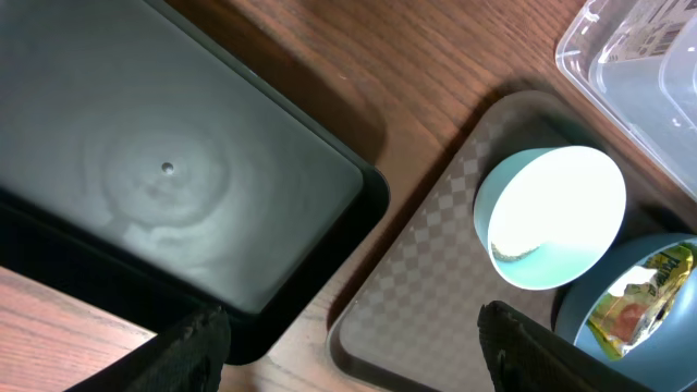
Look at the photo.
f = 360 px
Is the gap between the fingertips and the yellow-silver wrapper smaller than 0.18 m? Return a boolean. false
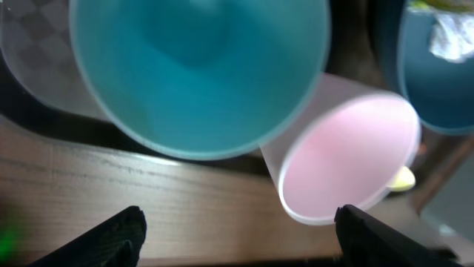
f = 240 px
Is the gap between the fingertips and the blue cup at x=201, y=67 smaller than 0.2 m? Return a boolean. true
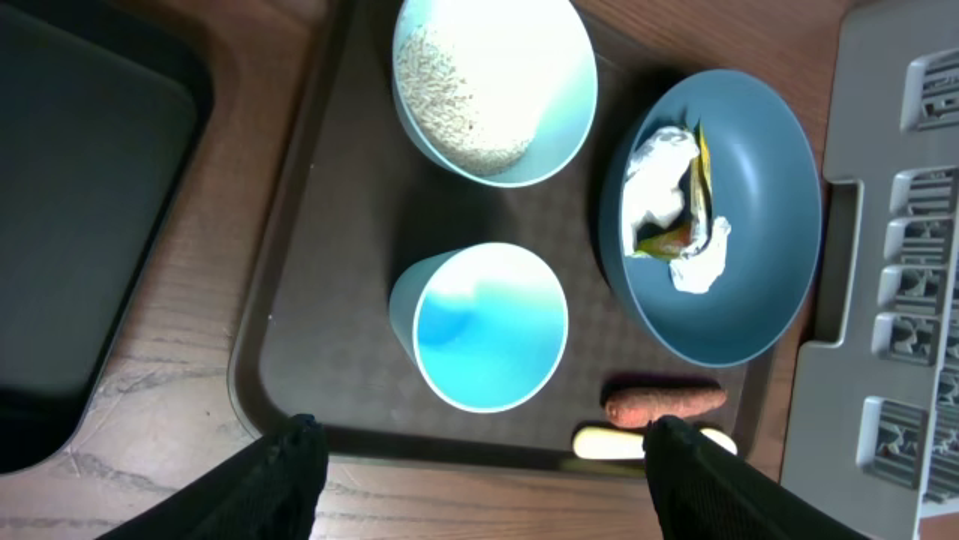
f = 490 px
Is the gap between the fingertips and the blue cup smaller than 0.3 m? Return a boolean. true
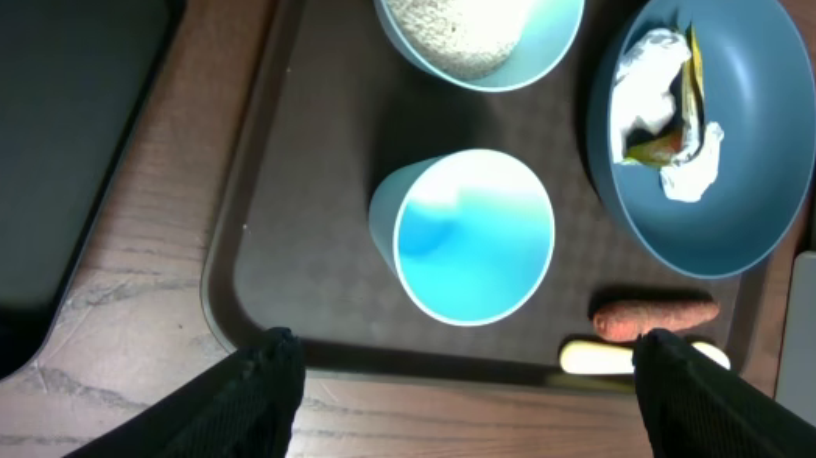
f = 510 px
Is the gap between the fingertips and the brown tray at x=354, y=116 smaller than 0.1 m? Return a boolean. false
